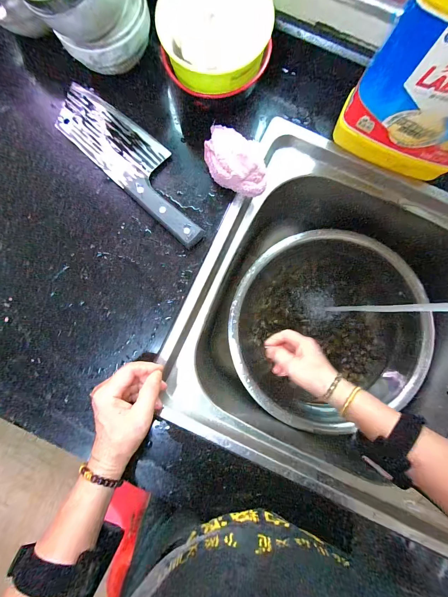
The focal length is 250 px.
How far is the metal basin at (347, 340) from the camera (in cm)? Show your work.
Edge pixels: (227, 334), (435, 334)
Physical size ≈ 38.0 cm
Size in pixels = 435 − 227 = 208 px
Depth = focal length × physical size ÷ size in pixels = 250 × 38.0 ÷ 208 = 45.7 cm
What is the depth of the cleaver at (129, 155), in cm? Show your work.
Edge pixels: (62, 104), (203, 231)
Physical size ≈ 25.3 cm
Size in pixels = √((203 − 62)² + (231 − 104)²) = 190 px
Depth = focal length × physical size ÷ size in pixels = 250 × 25.3 ÷ 190 = 33.3 cm
